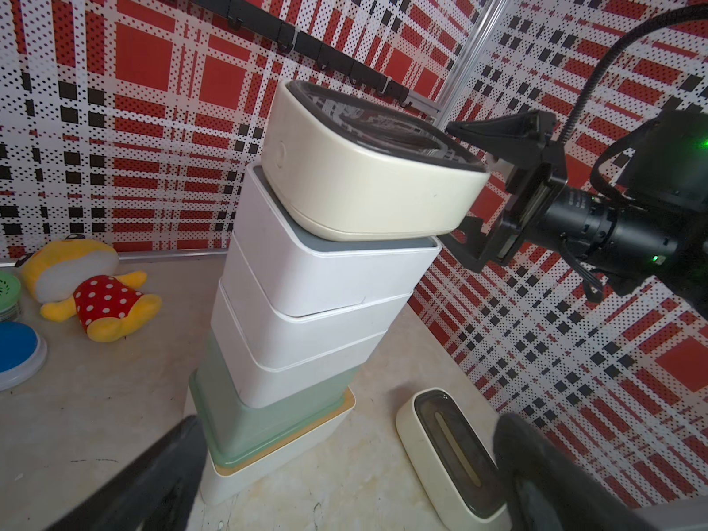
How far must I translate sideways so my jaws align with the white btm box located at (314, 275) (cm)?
Left: 2.5cm
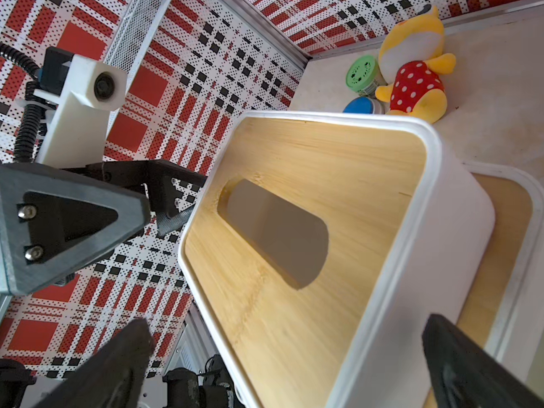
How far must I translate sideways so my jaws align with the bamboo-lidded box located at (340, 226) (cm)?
Right: 2.4cm
